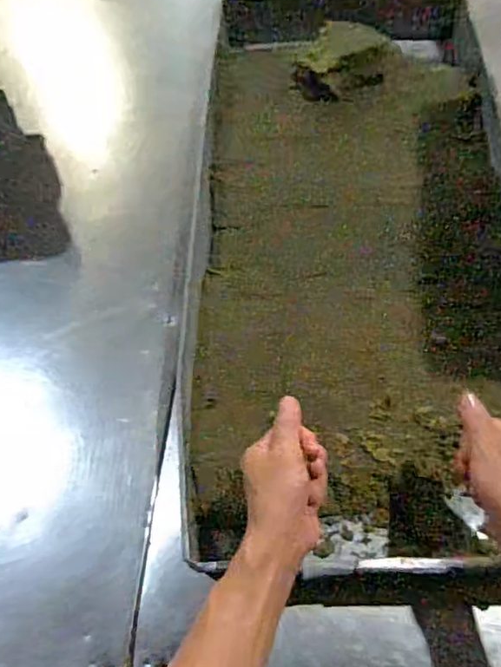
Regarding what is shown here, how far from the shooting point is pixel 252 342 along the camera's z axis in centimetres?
65.6

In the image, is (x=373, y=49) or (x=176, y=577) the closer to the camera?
(x=176, y=577)

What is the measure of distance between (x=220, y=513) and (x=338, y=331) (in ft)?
0.797

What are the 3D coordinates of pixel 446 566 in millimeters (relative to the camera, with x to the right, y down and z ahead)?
(174, 207, 488)

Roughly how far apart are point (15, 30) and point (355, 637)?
4.359ft

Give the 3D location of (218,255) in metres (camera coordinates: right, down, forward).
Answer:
(-0.037, -0.091, 0.723)

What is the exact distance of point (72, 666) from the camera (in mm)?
531

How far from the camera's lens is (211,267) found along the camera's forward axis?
70.8 centimetres

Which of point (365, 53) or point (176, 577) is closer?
point (176, 577)

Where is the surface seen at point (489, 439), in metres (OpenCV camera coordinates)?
(0.193, 0.086, 0.456)

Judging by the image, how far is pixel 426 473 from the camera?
0.579 m

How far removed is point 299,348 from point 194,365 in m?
0.119

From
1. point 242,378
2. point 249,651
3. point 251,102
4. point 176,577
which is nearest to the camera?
point 249,651

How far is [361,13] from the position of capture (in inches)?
35.42

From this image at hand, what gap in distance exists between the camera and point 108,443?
25.35 inches

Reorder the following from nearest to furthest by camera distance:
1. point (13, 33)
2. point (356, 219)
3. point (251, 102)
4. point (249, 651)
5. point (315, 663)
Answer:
point (249, 651), point (315, 663), point (356, 219), point (251, 102), point (13, 33)

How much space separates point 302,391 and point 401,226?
0.246 meters

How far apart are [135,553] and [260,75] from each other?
64.8cm

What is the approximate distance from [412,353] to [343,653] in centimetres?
31.1

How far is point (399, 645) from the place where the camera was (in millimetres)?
492

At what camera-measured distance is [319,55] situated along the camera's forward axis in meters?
0.864

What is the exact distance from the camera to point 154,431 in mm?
648

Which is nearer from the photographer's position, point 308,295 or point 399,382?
point 399,382
